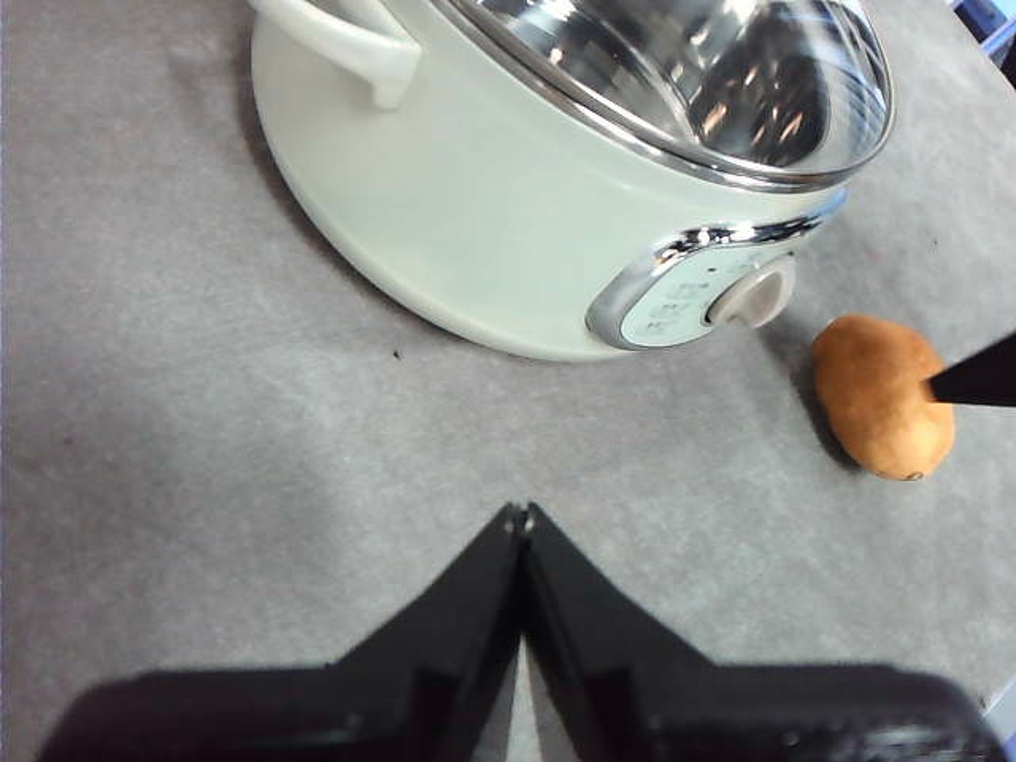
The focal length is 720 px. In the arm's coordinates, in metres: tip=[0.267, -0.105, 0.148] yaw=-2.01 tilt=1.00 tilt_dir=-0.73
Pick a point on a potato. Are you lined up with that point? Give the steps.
Potato: pixel (885, 396)
Going straight down, the gripper lands at: (352, 673)
Offset right in the image ≈ 0.249 m
Offset up in the image ≈ 0.146 m
Image right, in the arm's axes = (cos(yaw), sin(yaw)) = (cos(-2.01), sin(-2.01)) = (-0.425, -0.905)
Image up, in the arm's axes = (-sin(yaw), cos(yaw)) = (0.905, -0.425)
Move = offset right × image right + offset up × image up = 0.249 × (-0.425, -0.905) + 0.146 × (0.905, -0.425) = (0.026, -0.287) m
New position = tip + move = (0.267, -0.105) + (0.026, -0.287) = (0.293, -0.392) m
Distance to move = √(0.026² + (-0.287)²) = 0.288 m
Lined up (within 0.02 m)? 0.288 ≥ 0.02, so no
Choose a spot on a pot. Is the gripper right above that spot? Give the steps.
Pot: pixel (524, 223)
Going straight down, the gripper lands at: (352, 673)
Offset right in the image ≈ 0.019 m
Offset up in the image ≈ 0.120 m
Image right, in the arm's axes = (cos(yaw), sin(yaw)) = (cos(-2.01), sin(-2.01)) = (-0.425, -0.905)
Image up, in the arm's axes = (-sin(yaw), cos(yaw)) = (0.905, -0.425)
Move = offset right × image right + offset up × image up = 0.019 × (-0.425, -0.905) + 0.120 × (0.905, -0.425) = (0.101, -0.068) m
New position = tip + move = (0.267, -0.105) + (0.101, -0.068) = (0.368, -0.173) m
Distance to move = √(0.101² + (-0.068)²) = 0.122 m
Lined up (within 0.02 m)? 0.122 ≥ 0.02, so no
